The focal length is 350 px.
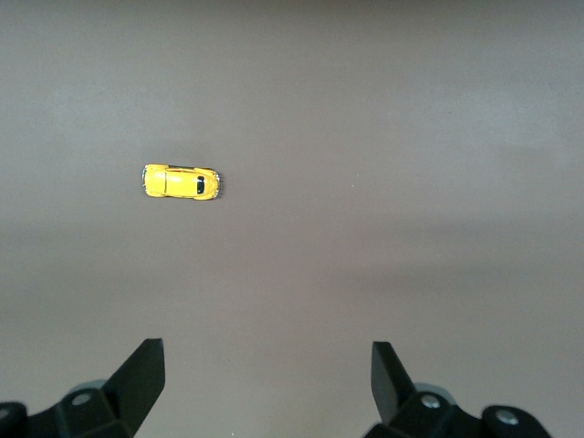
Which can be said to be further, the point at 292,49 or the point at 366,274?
the point at 366,274

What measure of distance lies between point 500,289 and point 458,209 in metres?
0.153

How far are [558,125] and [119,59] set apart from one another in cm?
65.5

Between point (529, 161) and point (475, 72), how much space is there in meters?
0.159

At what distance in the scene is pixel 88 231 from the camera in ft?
1.770

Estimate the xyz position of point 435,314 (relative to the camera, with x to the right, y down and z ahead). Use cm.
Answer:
(22.9, 15.2, 57.0)

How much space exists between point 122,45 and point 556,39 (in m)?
0.624

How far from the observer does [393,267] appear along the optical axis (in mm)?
556

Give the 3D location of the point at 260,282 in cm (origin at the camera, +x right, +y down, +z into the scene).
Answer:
(-5.3, 9.8, 55.7)

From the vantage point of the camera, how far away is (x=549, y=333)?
1.901 ft

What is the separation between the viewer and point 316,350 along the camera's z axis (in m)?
0.577

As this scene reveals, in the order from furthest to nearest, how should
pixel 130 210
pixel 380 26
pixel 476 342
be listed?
pixel 476 342 → pixel 130 210 → pixel 380 26

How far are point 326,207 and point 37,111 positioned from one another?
445mm

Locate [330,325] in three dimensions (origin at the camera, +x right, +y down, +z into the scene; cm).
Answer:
(5.9, 16.9, 57.0)

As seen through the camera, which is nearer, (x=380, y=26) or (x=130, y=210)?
(x=380, y=26)

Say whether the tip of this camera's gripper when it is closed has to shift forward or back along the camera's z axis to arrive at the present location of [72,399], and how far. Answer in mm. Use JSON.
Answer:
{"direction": "back", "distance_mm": 58}

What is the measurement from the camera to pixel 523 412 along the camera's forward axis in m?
0.098

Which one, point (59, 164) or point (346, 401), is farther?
point (346, 401)

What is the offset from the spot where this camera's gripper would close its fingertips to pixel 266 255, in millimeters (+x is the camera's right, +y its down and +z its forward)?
(-32, -5, 386)

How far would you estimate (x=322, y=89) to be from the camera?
1.681 feet

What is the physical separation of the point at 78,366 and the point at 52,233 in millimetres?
224

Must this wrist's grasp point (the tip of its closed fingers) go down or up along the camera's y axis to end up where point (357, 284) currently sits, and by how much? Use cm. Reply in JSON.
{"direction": "down", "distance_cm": 4.1}

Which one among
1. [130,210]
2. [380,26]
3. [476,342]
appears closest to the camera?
[380,26]

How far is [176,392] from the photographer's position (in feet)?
1.922

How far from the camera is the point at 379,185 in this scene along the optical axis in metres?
0.536

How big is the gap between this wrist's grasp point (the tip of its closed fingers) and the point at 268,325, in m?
0.420

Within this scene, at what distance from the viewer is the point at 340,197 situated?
538mm
